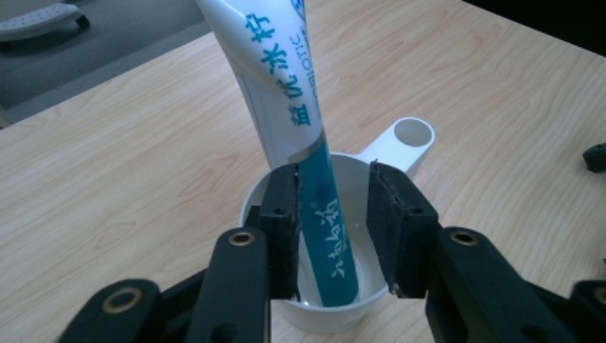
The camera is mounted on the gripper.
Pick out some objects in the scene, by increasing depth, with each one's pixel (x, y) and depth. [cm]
white plastic cup: [405, 143]; 16.8 cm
black plastic part: [83, 22]; 149.3 cm

